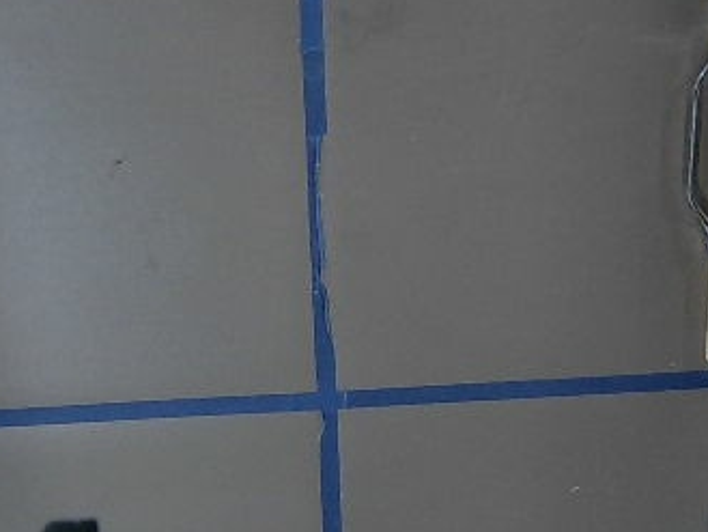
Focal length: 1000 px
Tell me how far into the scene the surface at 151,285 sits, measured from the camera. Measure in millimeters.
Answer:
about 483 millimeters
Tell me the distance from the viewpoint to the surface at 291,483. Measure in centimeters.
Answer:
about 52.7 centimeters
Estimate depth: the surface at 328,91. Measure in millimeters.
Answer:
about 454 millimeters
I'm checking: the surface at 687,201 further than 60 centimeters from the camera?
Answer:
no
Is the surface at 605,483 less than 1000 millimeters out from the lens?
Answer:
yes
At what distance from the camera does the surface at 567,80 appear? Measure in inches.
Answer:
about 18.0 inches
